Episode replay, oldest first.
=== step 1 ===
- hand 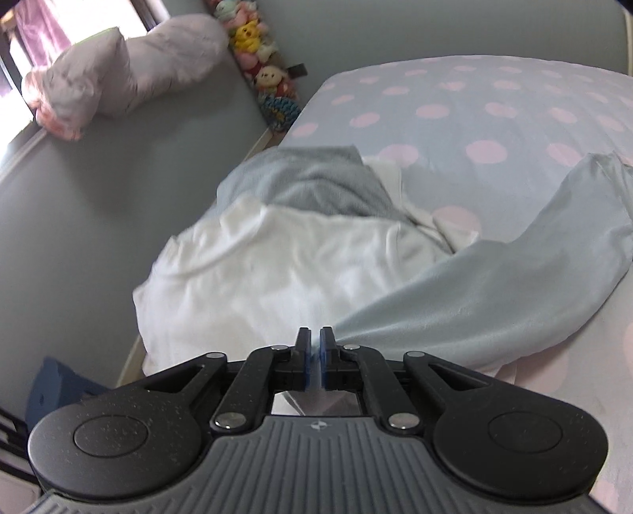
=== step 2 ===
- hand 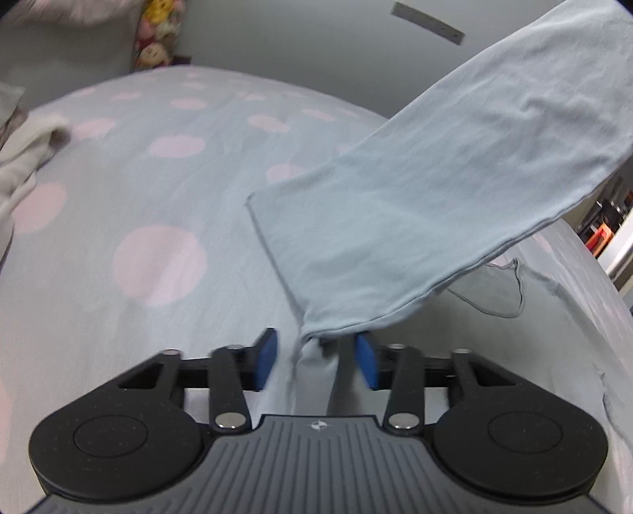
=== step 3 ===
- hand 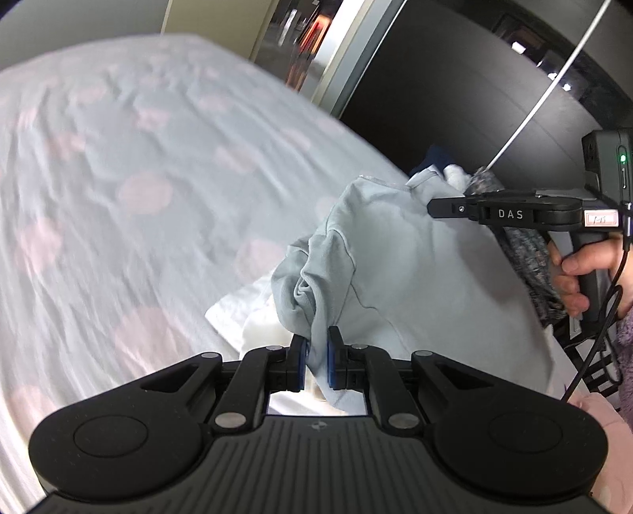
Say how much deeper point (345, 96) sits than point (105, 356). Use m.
1.362 m
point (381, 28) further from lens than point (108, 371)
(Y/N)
Y
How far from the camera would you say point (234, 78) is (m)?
0.574 m
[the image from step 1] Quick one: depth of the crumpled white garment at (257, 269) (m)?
0.222 m
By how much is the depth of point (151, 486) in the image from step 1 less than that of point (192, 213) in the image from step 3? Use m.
0.280 m
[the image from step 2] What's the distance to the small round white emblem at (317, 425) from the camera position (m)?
0.059 m
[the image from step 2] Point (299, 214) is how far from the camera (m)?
0.230 m
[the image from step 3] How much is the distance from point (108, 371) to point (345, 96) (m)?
1.766 m
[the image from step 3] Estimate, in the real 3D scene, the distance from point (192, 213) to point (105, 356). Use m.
0.186 m
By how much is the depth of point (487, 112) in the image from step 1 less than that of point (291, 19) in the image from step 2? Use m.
0.734 m
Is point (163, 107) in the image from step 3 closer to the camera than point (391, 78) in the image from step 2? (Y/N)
Y
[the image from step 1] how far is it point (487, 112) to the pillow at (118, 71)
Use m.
1.160 m
